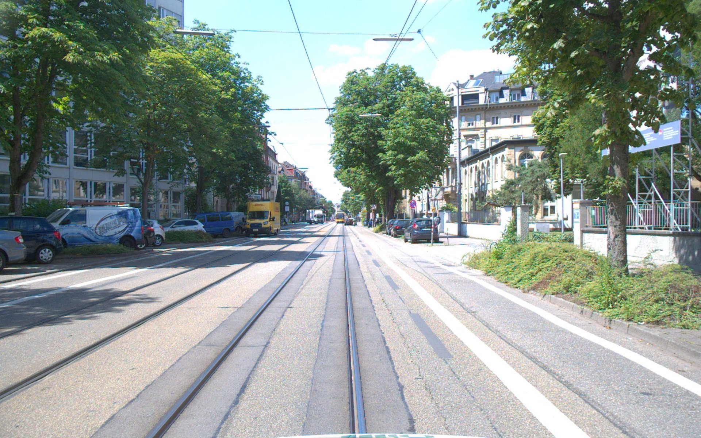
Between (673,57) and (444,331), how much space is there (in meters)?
6.45

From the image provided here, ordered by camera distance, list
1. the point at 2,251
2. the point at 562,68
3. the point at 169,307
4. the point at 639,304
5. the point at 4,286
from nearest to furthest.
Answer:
the point at 639,304 → the point at 169,307 → the point at 562,68 → the point at 4,286 → the point at 2,251

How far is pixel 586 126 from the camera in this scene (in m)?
32.9

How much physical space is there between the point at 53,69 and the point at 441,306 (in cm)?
1841

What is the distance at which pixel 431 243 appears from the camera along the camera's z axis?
32144 mm

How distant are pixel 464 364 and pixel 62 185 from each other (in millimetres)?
44794

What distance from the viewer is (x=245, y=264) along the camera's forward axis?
19.1 m

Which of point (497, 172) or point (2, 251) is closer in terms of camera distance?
point (2, 251)

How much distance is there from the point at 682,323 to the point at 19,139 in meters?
21.4

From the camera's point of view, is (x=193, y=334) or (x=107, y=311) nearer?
(x=193, y=334)

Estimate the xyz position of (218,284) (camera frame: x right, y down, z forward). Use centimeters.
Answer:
(-309, 148, 1322)

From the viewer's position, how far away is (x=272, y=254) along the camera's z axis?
23948 millimetres

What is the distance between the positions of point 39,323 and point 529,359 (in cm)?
667

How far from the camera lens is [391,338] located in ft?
24.6

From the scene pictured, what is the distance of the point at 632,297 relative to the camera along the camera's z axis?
8.81m

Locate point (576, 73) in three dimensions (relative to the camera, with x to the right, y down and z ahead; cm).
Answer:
(410, -252, 1096)

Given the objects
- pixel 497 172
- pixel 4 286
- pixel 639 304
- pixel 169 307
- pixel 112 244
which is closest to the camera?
pixel 639 304

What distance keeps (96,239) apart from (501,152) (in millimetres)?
39958

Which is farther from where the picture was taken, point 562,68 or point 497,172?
point 497,172

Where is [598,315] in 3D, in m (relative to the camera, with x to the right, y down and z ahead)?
(3.92, 1.53, 9.52)

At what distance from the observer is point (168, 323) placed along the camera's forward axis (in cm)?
835

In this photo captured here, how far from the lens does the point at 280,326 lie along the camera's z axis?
8.17 meters

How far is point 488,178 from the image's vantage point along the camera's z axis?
6165 centimetres
